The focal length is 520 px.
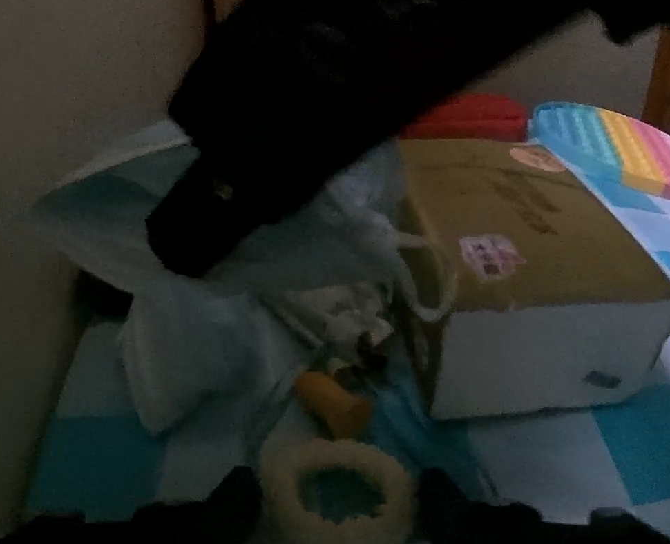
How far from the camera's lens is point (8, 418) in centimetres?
15.4

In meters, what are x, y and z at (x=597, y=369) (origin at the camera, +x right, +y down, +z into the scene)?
(0.096, 0.033, 0.168)

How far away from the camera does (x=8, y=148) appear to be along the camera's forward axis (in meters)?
0.163

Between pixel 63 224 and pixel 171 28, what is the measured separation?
1.201 feet

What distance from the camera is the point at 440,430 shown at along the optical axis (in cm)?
17.5

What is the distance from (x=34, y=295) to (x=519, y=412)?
0.198 m

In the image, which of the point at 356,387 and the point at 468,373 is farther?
the point at 356,387

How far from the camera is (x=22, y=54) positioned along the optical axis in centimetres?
16.6

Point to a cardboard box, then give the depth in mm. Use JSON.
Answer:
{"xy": [525, 280], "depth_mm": 152}

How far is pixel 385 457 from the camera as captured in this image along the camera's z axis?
0.154m

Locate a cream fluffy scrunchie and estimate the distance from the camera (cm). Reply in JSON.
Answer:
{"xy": [338, 501], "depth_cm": 15.1}

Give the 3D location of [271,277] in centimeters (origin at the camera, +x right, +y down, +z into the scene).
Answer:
(-1.3, 0.1, 10.4)

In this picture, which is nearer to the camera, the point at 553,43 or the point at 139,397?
the point at 139,397

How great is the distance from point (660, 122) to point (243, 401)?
3.868 feet

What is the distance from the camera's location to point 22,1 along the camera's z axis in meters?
0.158

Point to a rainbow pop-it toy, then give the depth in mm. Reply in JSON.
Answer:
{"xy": [621, 149], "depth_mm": 413}

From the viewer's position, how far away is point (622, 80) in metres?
1.050

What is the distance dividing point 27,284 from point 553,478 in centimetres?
21.2

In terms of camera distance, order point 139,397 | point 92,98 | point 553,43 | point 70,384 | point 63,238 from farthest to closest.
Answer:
point 553,43 > point 92,98 > point 70,384 > point 139,397 > point 63,238

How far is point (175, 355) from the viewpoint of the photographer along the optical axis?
0.177 m
